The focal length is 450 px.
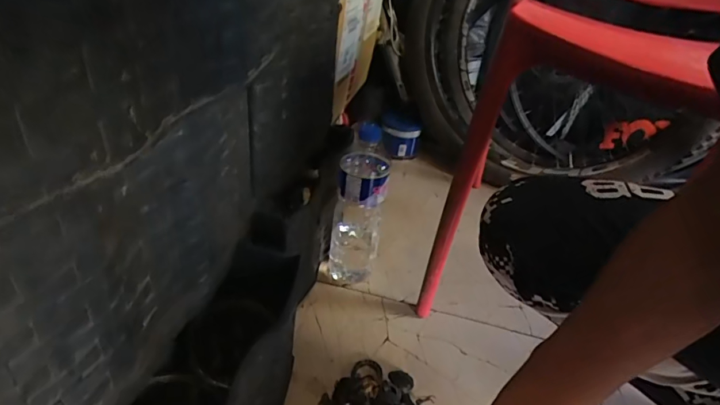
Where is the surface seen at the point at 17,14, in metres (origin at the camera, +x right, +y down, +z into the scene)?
(-0.116, -0.064, 0.151)

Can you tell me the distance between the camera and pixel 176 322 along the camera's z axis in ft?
1.30

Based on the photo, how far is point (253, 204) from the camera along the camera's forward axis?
545 millimetres

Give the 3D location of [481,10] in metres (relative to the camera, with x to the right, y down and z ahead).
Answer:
(0.295, -0.469, 1.093)

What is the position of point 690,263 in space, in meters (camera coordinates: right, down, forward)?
(0.249, 0.046, 0.338)

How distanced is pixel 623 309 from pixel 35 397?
408 millimetres

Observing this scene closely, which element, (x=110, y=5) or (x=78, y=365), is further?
(x=78, y=365)

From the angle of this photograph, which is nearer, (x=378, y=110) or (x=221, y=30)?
(x=221, y=30)

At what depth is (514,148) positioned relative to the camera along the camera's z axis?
1.11 meters

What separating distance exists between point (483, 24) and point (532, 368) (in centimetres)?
97.2

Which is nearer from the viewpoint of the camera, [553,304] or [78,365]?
[78,365]

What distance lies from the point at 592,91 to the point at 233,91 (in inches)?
43.67

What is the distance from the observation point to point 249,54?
0.32 meters

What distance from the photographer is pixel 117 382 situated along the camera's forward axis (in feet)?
1.06

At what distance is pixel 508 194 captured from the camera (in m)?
0.49

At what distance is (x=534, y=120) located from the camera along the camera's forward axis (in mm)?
1152

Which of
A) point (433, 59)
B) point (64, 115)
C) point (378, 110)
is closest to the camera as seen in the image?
point (64, 115)

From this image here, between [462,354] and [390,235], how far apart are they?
284 millimetres

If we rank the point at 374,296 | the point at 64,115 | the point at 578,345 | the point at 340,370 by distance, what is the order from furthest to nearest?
the point at 374,296 → the point at 340,370 → the point at 578,345 → the point at 64,115

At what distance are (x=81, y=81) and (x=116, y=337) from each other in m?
0.20

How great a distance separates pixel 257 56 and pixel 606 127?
1156 millimetres

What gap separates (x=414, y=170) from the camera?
3.596ft

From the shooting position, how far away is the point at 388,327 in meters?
0.69
